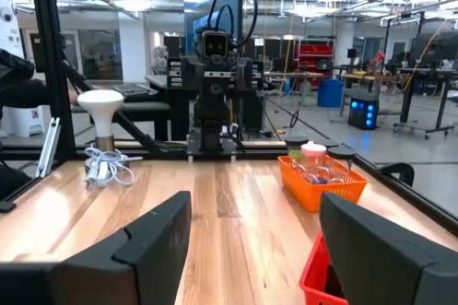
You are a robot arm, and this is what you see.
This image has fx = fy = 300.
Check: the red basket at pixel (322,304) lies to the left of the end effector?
Nope.
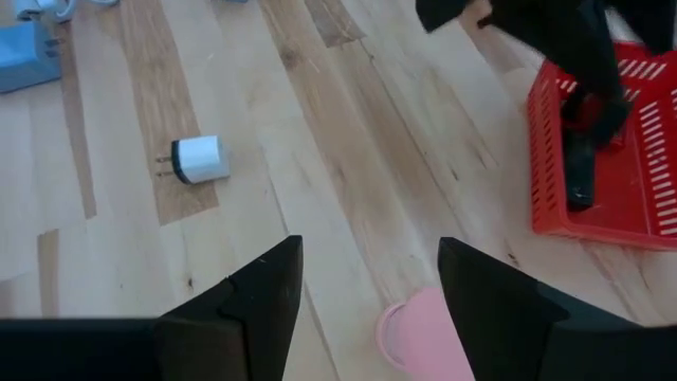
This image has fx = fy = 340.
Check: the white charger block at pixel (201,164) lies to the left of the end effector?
Yep.
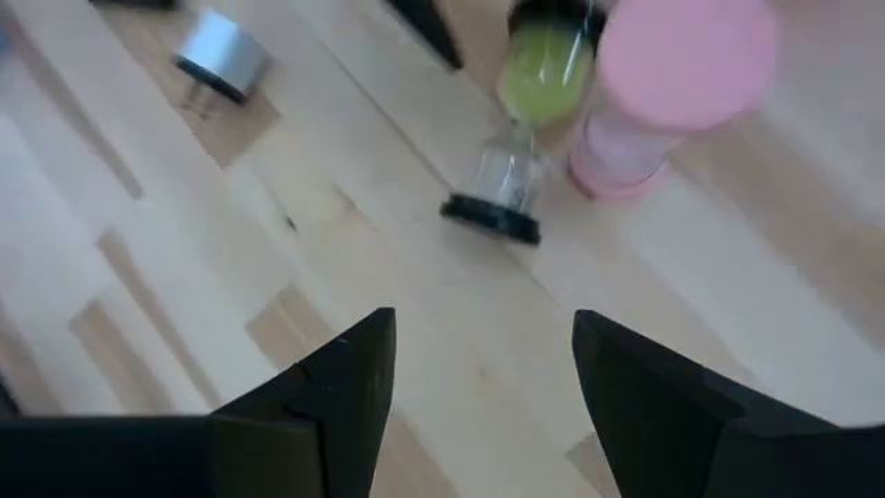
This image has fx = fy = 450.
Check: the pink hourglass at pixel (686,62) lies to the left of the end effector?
Nope.
